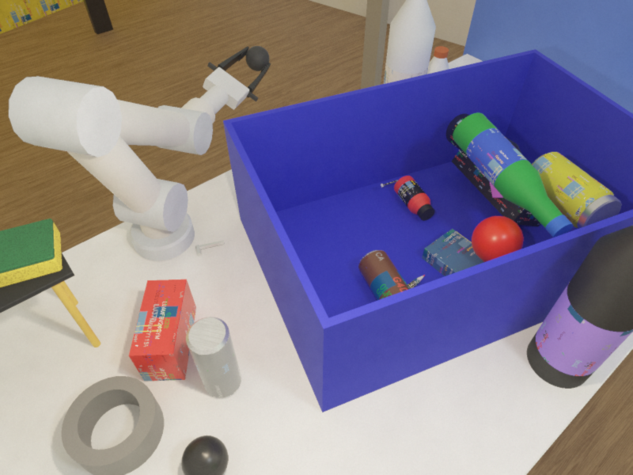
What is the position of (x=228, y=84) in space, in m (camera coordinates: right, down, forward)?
(-0.191, -0.332, 1.026)

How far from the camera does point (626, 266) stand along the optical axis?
1.650 ft

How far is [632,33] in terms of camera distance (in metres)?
0.991

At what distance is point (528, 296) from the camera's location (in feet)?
2.118

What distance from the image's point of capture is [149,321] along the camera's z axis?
0.660 meters

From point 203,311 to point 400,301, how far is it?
37.3 centimetres

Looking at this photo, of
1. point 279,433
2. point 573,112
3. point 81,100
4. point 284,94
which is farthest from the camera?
point 284,94

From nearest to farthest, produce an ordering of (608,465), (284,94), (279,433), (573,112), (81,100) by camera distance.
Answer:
1. (81,100)
2. (279,433)
3. (573,112)
4. (608,465)
5. (284,94)

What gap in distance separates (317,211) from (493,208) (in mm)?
338

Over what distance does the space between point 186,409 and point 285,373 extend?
145 mm

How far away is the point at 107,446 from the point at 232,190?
50.7cm

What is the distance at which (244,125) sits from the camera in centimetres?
74.4

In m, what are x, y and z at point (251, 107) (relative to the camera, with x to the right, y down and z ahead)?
(-0.366, -0.730, 2.658)

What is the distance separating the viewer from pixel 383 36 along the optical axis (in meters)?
2.113

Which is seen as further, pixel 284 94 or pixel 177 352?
pixel 284 94

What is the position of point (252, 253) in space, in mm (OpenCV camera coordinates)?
(-113, 29, 842)

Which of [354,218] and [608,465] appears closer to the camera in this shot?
[354,218]

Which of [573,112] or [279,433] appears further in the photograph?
[573,112]

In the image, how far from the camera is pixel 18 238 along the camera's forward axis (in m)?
0.598

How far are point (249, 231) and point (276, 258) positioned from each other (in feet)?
0.651

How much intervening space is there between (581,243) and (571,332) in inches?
4.41

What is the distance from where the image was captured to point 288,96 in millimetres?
2733

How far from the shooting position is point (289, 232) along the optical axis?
87.2cm
